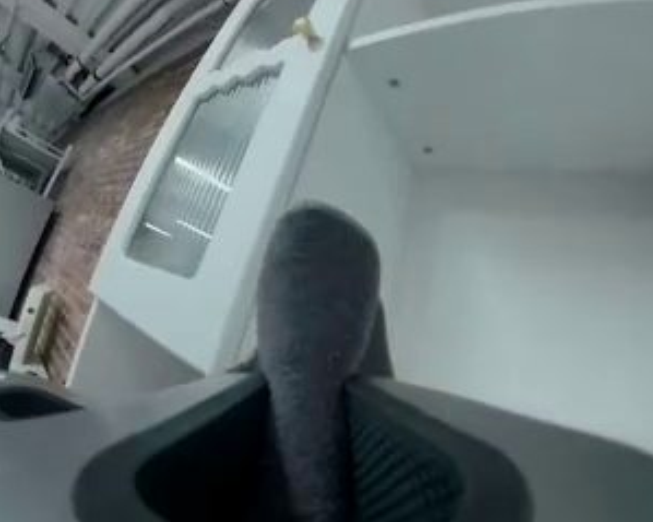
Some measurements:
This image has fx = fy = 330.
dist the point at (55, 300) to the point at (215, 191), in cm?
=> 165.1
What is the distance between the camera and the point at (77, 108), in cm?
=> 267.0
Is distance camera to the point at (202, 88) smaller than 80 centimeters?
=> yes
